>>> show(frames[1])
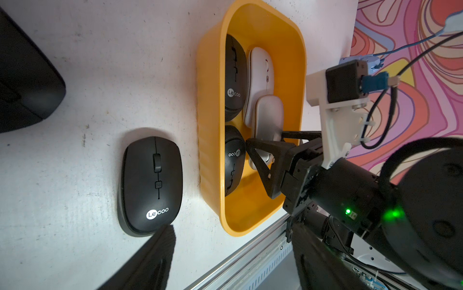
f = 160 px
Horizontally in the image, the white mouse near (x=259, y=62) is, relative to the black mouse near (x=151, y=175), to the right.
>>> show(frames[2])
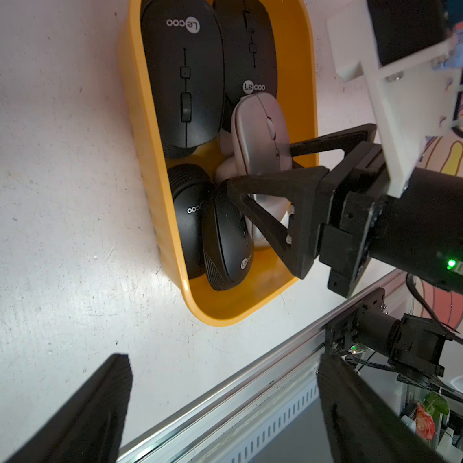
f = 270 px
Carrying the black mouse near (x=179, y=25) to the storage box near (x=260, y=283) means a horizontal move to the right in the frame.
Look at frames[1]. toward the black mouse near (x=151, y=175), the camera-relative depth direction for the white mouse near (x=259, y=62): closer
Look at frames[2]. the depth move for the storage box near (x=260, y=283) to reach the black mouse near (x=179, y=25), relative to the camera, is closer
